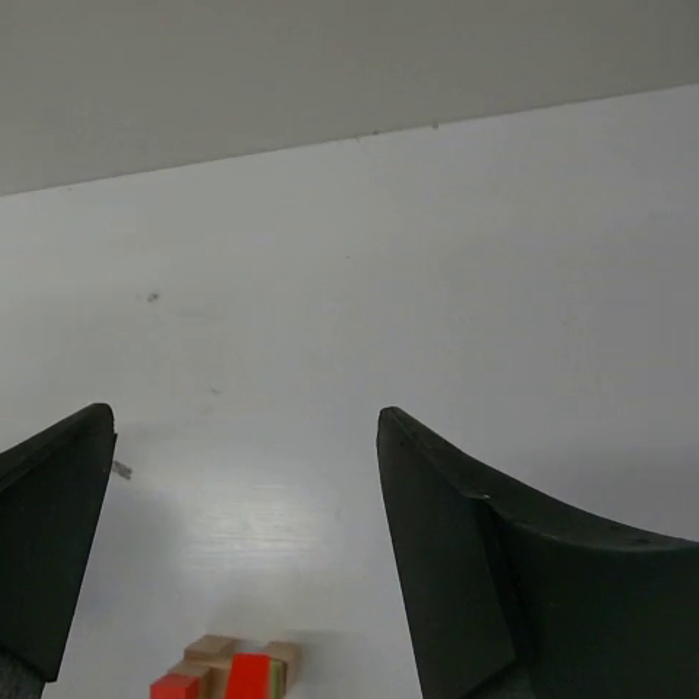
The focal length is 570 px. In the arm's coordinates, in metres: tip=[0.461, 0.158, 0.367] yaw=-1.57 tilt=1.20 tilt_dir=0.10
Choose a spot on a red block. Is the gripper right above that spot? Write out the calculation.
Red block: at (249, 670)
Spot straight below the gripper: (366, 495)
Error right in the image ≈ -0.072 m
Error up in the image ≈ -0.114 m
Image right, in the arm's axes = (cos(yaw), sin(yaw)) = (cos(-1.57), sin(-1.57)) = (0.001, -1.000)
Image up, in the arm's axes = (-sin(yaw), cos(yaw)) = (1.000, 0.001)
Move = error right * image right + error up * image up = -0.072 * (0.001, -1.000) + (-0.114) * (1.000, 0.001) = (-0.114, 0.072) m
Goal = tip + move = (0.461, 0.158) + (-0.114, 0.072) = (0.347, 0.230) m
Distance to move = sqrt((-0.114)^2 + 0.072^2) = 0.135 m
Lined up (within 0.02 m)? 0.135 >= 0.02, so no
